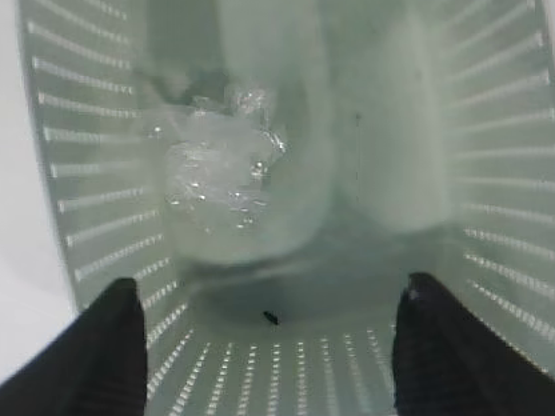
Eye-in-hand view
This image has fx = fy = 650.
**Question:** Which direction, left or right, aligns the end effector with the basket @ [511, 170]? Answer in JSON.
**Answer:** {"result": "right"}

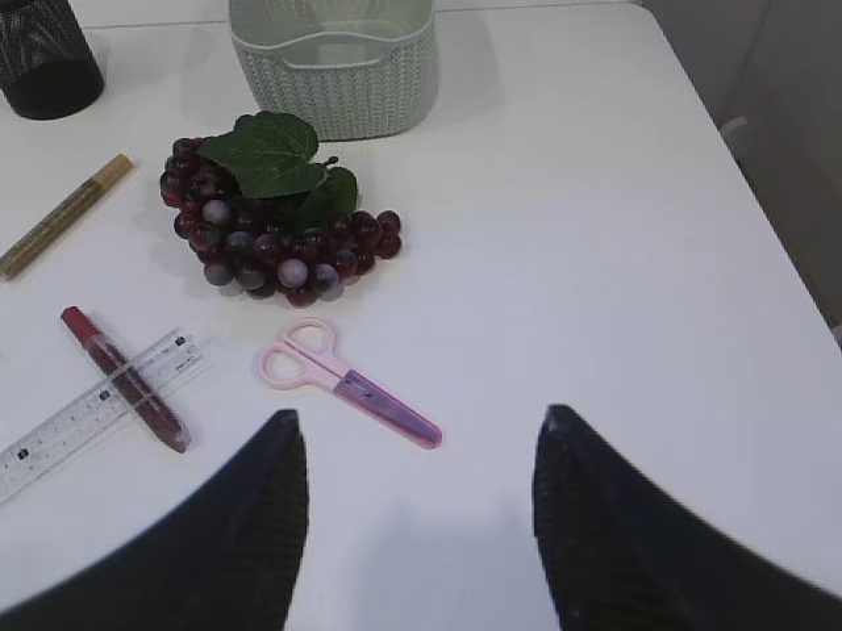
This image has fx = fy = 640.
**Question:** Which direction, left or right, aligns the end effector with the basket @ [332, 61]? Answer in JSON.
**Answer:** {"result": "left"}

